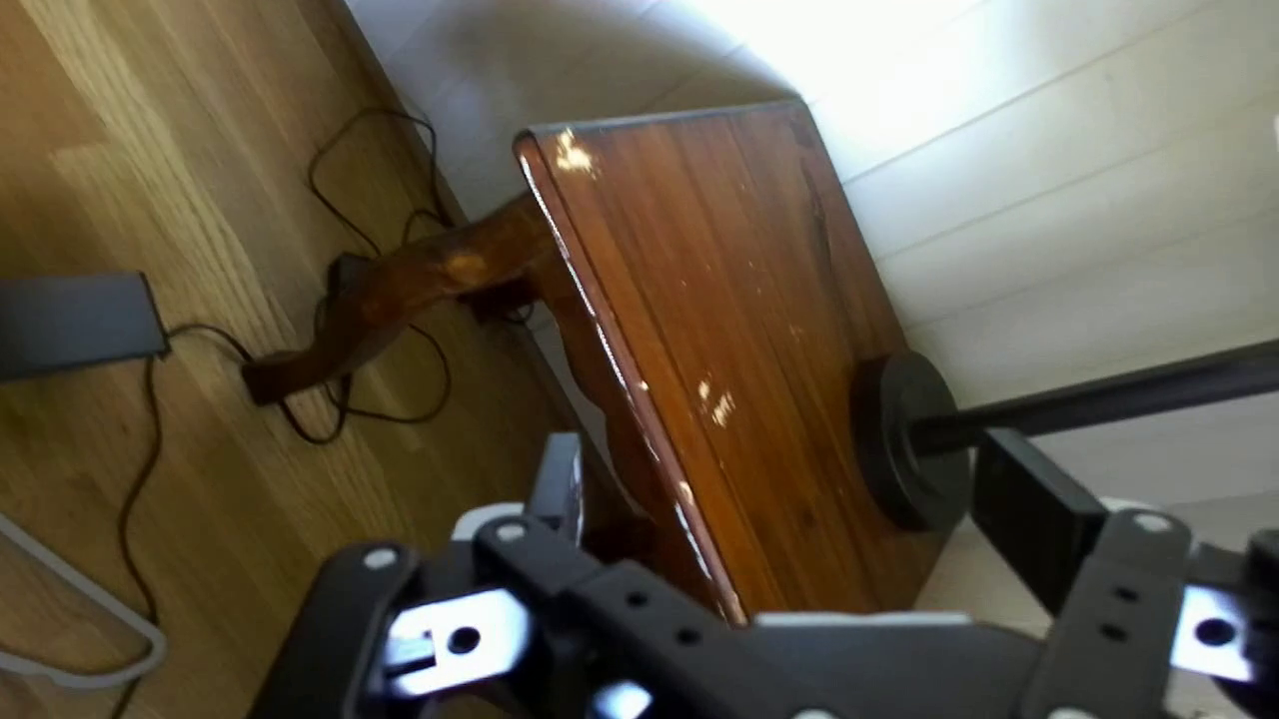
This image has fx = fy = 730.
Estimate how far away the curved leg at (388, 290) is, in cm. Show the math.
Real size ≈ 4.6 cm
Edge pixels: (372, 263), (407, 323)
Size in the image = √((407 - 372)² + (323 - 263)²) = 69 px
Distance = focal length · real size / size in the image = 730 · 4.6 / 69 = 48.7 cm
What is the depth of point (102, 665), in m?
0.59
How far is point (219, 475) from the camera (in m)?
0.67
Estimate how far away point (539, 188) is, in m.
0.39
